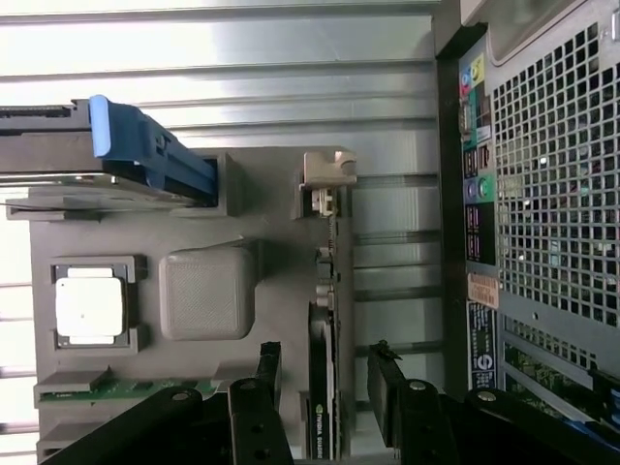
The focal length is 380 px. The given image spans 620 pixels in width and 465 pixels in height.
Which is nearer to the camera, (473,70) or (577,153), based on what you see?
(577,153)

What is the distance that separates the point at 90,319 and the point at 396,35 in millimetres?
280

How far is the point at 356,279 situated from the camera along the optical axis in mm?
269

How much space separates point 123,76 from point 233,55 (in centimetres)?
7.8

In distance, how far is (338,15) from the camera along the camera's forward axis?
26.2 centimetres

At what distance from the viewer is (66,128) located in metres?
0.108

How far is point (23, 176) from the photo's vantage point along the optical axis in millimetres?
108

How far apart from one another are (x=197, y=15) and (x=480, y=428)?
287 mm

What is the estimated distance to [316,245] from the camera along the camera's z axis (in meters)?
0.263

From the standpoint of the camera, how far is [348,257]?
10.43 inches

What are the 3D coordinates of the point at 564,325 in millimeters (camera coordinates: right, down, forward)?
(109, 38, 161)

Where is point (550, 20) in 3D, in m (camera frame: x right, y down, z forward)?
(0.103, -0.092, 0.161)

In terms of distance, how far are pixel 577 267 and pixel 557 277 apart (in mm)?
14

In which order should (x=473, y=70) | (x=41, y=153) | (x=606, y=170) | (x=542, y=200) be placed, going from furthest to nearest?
1. (x=473, y=70)
2. (x=542, y=200)
3. (x=606, y=170)
4. (x=41, y=153)

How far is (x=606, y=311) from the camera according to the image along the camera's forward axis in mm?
138

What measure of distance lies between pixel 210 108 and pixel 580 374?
10.07 inches

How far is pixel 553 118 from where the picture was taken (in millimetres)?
166

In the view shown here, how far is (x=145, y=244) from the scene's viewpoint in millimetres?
257

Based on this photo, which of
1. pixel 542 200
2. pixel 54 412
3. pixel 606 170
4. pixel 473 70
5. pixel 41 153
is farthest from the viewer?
pixel 54 412

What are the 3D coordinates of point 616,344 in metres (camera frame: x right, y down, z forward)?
(0.109, 0.038, 0.134)

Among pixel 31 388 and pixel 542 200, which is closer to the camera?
pixel 542 200

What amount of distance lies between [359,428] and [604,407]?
167mm

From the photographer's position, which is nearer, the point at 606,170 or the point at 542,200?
the point at 606,170
